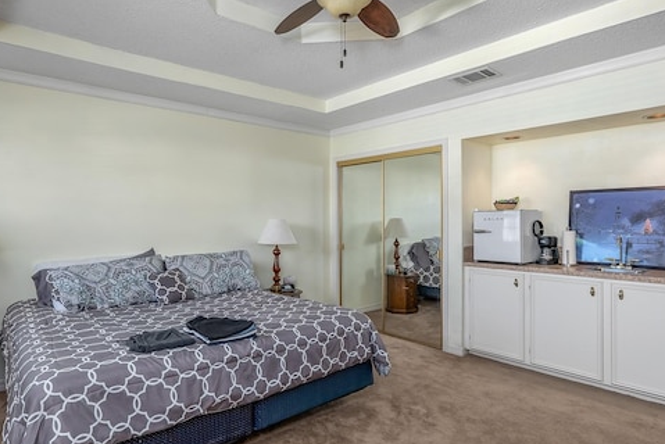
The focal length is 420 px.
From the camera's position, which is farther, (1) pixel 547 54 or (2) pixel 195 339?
(1) pixel 547 54

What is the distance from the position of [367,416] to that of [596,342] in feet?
6.26

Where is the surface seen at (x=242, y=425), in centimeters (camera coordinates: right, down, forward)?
(-52, 116, 235)

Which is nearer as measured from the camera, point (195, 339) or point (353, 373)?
point (195, 339)

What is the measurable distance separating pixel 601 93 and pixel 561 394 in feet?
7.51

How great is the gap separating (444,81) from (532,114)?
0.80 meters

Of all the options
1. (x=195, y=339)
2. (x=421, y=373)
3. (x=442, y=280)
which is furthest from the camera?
(x=442, y=280)

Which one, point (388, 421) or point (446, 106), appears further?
point (446, 106)

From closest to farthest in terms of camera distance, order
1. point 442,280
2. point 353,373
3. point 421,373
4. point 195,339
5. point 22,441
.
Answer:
point 22,441 < point 195,339 < point 353,373 < point 421,373 < point 442,280

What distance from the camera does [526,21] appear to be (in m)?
2.86

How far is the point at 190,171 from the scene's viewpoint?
13.8 ft

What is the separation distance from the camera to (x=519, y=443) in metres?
2.48

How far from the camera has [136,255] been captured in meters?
3.78

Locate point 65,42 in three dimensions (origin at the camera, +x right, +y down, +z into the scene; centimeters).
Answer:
(-192, -129, 293)

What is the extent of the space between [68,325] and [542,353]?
3.61 meters

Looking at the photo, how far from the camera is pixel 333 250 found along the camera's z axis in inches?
215

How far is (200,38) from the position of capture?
2.97m

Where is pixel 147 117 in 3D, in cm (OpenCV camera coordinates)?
(-177, -100, 392)

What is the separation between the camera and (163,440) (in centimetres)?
204

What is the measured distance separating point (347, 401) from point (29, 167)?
311 cm

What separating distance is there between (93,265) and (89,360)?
1.53m

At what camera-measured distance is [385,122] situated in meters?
4.78

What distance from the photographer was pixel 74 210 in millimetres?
3499
